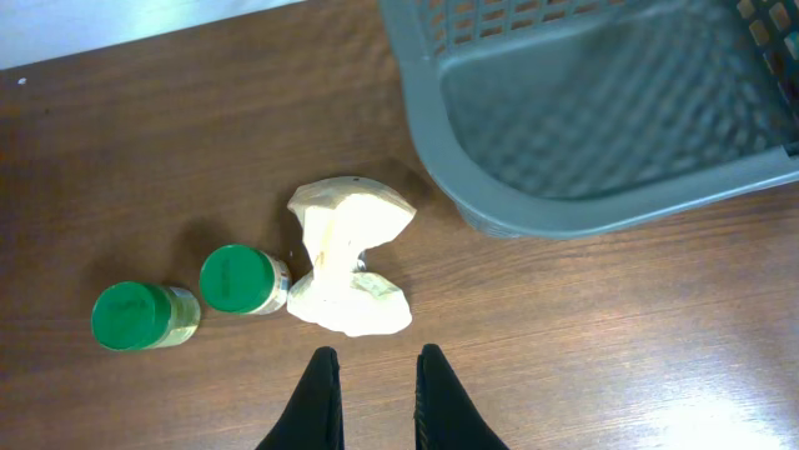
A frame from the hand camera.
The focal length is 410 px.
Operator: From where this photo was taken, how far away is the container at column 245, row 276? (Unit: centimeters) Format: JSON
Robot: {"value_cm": 38.6}
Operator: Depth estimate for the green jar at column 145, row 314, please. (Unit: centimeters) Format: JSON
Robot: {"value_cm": 38.5}
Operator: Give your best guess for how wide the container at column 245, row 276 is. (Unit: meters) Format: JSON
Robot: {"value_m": 0.086}
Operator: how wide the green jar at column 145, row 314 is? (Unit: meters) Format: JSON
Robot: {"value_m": 0.062}
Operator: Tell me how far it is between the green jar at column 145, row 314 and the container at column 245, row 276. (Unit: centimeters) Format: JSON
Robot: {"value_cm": 10.2}
